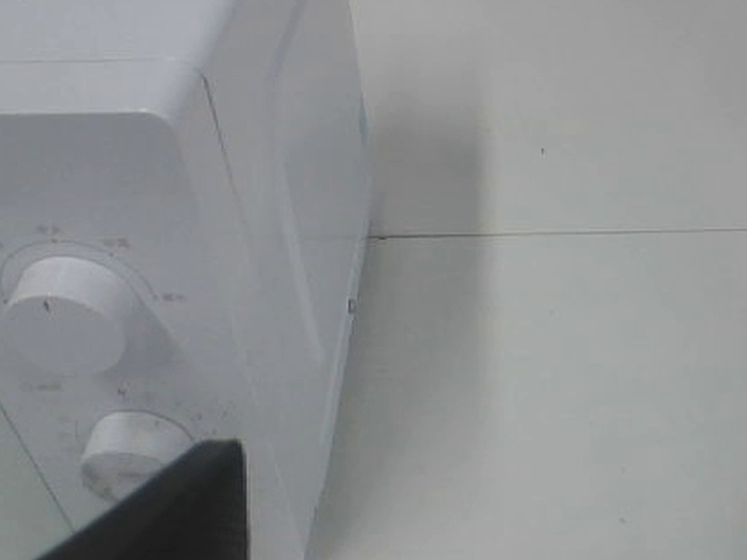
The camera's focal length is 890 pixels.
- distance gripper fingertips→the round button at (72,310)?
a. 0.288 m
b. 0.143 m
c. 0.203 m
- c
